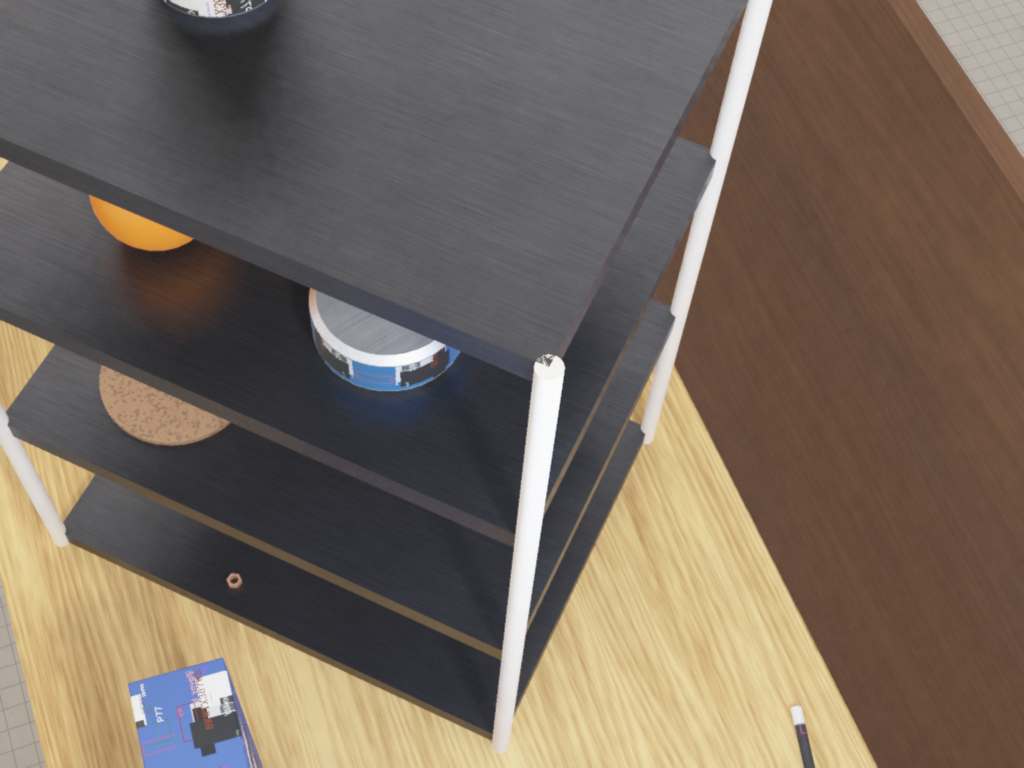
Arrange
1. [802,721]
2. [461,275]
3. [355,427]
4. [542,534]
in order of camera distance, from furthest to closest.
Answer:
1. [802,721]
2. [542,534]
3. [355,427]
4. [461,275]

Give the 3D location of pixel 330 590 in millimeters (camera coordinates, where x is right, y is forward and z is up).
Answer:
(-137, 1135, -155)

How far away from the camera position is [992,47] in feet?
8.89

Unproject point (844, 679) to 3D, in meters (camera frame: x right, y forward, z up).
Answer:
(0.348, 1.581, -0.310)

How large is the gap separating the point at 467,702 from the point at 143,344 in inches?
16.07

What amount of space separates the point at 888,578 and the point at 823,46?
0.50m

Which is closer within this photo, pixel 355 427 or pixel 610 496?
pixel 355 427

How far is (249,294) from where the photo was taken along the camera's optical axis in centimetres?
84.4

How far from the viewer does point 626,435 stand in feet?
3.98

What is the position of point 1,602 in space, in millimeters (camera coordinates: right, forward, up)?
(-715, 2114, -306)

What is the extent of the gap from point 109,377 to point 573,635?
0.40 meters

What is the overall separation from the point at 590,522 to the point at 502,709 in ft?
0.69

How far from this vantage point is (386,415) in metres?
0.81

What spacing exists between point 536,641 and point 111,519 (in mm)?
338

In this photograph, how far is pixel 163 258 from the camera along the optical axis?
0.85 m

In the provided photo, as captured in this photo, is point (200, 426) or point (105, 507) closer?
point (200, 426)

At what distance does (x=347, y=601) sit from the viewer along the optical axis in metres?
1.13

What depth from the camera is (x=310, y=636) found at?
111.7 centimetres

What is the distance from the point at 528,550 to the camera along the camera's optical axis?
0.78 m

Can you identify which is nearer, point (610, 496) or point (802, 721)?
point (802, 721)

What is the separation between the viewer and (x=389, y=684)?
1101mm

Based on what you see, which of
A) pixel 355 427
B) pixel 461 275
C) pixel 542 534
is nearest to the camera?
pixel 461 275

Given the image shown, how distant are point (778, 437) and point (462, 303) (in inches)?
37.98
